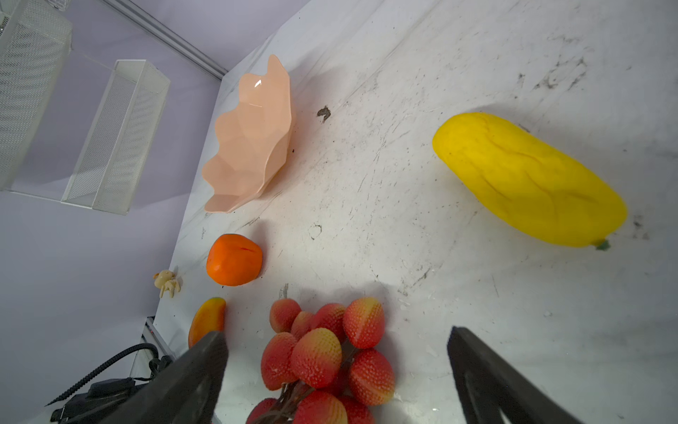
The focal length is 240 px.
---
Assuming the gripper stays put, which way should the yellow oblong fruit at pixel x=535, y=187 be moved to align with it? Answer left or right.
left
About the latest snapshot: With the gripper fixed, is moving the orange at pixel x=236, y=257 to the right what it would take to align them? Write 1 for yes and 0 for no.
1
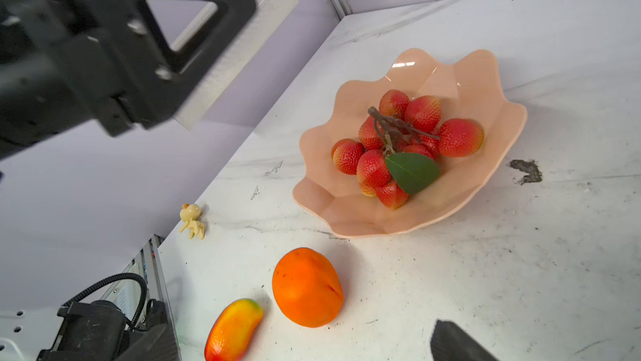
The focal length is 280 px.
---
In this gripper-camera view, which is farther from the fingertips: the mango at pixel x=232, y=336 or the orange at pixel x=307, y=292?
the mango
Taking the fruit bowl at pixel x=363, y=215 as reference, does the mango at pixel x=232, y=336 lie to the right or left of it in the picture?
left
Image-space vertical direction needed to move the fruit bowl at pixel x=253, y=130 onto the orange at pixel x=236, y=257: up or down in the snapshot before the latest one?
down
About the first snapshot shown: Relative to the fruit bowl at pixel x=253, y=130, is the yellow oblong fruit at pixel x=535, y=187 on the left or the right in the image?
right
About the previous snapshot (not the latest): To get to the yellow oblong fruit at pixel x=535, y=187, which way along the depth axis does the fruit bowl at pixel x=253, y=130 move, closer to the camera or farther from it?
closer
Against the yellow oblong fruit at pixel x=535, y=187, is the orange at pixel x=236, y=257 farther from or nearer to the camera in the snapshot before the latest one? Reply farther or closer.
farther
